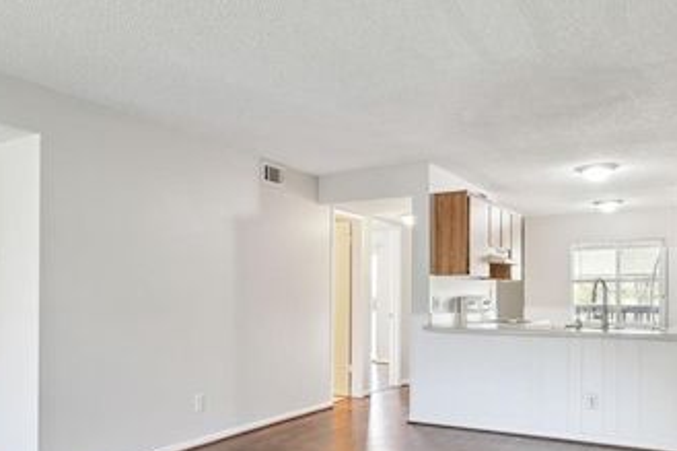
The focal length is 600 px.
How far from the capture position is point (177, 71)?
3.65 m

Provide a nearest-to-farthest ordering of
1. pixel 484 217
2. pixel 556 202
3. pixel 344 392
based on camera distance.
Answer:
1. pixel 484 217
2. pixel 344 392
3. pixel 556 202

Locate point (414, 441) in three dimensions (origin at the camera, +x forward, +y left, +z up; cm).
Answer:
(513, -65, -189)

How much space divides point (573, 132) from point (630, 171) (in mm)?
2002

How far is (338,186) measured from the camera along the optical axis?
6559mm

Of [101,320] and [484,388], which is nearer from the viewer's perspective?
[101,320]

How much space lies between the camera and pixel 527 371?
5466 millimetres

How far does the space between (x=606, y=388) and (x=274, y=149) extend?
3.53 m

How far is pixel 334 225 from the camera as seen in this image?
7.10m

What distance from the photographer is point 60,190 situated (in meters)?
3.92

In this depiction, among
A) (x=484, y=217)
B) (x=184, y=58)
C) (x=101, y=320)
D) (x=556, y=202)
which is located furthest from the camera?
(x=556, y=202)

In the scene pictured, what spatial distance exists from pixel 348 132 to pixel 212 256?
1543 mm

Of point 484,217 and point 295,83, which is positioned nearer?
point 295,83

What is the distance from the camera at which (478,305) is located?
23.7 feet

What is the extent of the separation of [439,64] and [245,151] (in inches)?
96.1

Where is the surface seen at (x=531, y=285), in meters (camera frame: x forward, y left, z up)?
(10.36, -3.23, -1.04)

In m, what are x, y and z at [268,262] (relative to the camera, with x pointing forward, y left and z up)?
(5.82, 0.69, -0.37)

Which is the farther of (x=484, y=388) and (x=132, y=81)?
(x=484, y=388)

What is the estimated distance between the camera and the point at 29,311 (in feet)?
12.3

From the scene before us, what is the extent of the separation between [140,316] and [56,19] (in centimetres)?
221

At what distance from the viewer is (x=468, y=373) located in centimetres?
571

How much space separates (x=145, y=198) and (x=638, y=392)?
4278 mm

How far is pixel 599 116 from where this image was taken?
4.68m
